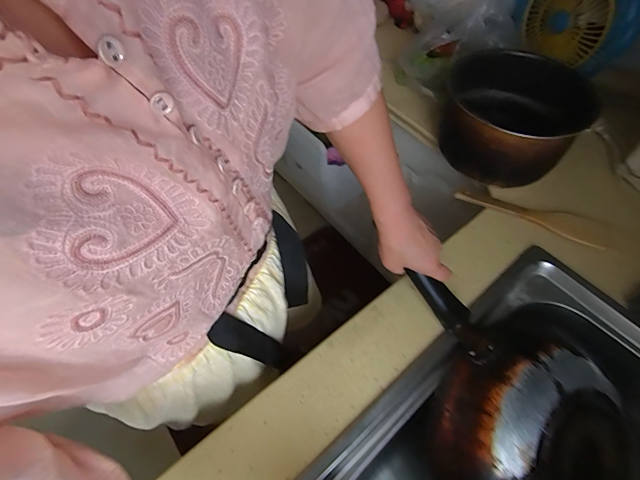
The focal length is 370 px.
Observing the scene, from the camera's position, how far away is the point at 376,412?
0.427 metres

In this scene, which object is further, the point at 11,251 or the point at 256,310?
the point at 256,310

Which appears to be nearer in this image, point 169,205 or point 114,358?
point 169,205

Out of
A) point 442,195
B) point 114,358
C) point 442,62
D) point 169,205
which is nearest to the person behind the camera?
point 169,205

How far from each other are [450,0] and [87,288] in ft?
2.843

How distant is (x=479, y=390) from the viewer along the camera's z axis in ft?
1.374

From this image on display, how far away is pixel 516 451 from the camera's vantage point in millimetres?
385

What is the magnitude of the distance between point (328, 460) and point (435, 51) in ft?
2.462

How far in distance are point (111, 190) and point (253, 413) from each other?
1.110 ft

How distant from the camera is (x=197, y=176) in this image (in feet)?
0.648

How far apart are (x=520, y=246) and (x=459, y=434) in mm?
296

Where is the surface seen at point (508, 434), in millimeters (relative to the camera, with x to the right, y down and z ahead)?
(206, 212, 389)

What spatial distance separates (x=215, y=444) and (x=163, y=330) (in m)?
0.231

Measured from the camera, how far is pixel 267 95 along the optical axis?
9.31 inches

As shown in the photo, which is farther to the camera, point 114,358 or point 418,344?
point 418,344

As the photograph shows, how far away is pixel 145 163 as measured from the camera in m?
0.176

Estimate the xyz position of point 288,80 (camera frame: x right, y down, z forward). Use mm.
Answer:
(-24, -126, 293)

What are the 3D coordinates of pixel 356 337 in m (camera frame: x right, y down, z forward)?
(0.049, 0.128, 0.482)

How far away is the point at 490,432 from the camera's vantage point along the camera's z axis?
0.395 meters

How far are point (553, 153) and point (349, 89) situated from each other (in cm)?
40.1

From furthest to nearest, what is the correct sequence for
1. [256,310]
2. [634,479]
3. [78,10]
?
1. [634,479]
2. [256,310]
3. [78,10]

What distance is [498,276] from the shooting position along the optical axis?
0.530 meters

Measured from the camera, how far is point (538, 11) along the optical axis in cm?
70.7
